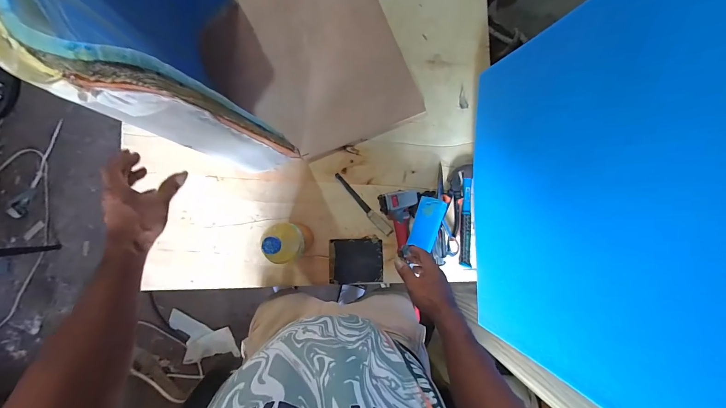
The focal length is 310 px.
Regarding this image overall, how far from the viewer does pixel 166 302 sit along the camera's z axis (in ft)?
4.193

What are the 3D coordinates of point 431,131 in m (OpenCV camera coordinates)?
(0.185, -0.196, 0.830)

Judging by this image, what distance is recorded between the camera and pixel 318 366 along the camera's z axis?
32.0 centimetres

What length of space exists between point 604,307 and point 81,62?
0.719 m

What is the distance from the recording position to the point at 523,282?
0.660 metres

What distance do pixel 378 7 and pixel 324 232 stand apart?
0.623 metres

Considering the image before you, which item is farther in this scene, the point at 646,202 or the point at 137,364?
the point at 137,364

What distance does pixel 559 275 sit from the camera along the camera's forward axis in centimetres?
57.5

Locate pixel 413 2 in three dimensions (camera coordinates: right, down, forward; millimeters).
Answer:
(141, -558, 851)

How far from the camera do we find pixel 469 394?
41.1cm

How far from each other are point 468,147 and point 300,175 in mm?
458

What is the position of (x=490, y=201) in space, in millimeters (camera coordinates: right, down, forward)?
(321, -5, 775)

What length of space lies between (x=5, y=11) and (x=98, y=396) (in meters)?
0.372

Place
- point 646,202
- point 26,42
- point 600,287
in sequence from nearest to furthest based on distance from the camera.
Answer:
point 26,42 → point 646,202 → point 600,287

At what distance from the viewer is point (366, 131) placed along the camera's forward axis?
82.3 centimetres

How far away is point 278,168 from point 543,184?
0.621 m

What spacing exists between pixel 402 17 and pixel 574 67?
477 mm

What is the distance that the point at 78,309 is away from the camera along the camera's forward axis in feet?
1.156

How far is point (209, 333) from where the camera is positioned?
4.234ft

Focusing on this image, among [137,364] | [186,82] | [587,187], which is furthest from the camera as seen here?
[137,364]

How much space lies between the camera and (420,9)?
851mm

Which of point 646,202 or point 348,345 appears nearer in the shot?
point 348,345

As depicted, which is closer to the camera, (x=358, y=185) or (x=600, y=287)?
(x=600, y=287)
